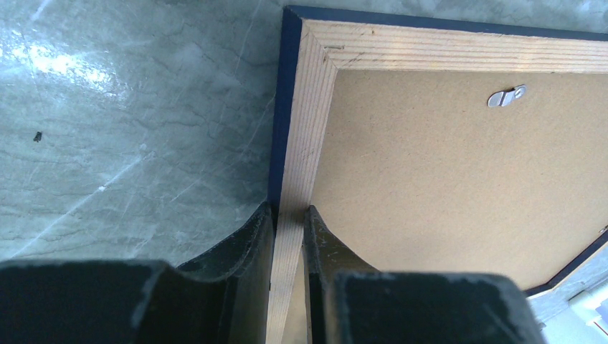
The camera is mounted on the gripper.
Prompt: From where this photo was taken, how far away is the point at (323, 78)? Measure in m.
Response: 0.104

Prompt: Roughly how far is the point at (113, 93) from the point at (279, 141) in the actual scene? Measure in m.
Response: 0.059

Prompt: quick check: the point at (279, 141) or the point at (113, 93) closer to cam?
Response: point at (113, 93)

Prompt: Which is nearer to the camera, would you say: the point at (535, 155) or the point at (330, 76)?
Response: point at (330, 76)

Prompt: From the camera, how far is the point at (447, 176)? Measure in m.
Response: 0.179

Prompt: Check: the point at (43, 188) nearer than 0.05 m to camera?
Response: no

